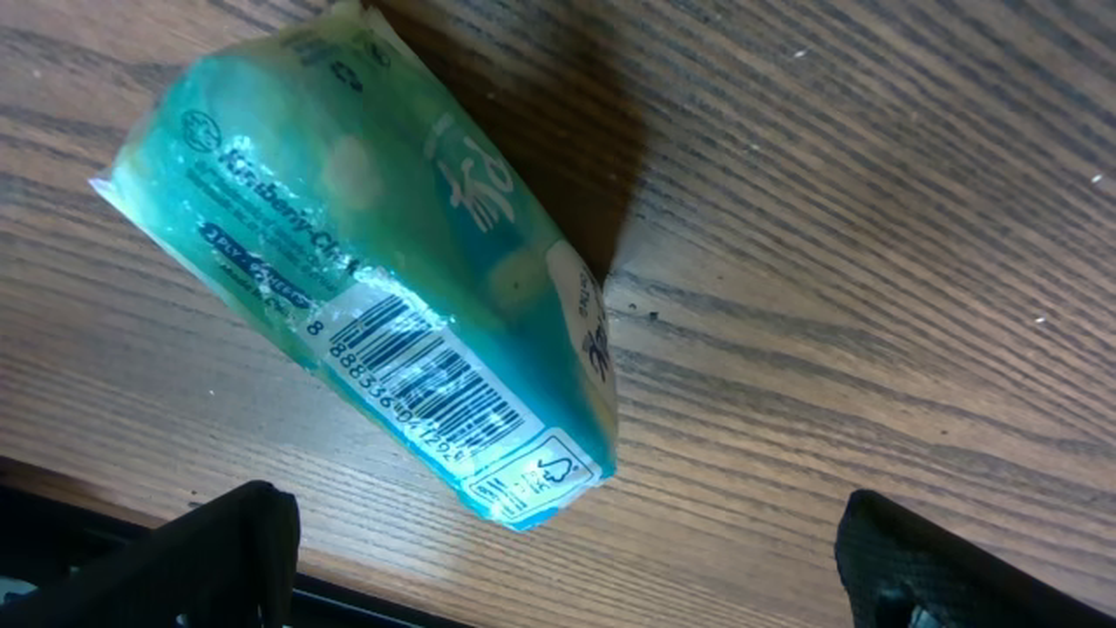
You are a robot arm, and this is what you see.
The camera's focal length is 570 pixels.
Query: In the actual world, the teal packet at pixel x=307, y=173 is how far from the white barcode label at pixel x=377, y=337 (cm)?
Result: Somewhere around 2.1 centimetres.
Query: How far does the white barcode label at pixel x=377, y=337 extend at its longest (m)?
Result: Approximately 0.031 metres.
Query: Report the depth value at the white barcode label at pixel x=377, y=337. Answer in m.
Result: Close to 0.071 metres.
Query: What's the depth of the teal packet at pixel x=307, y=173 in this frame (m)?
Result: Looks like 0.061 metres.
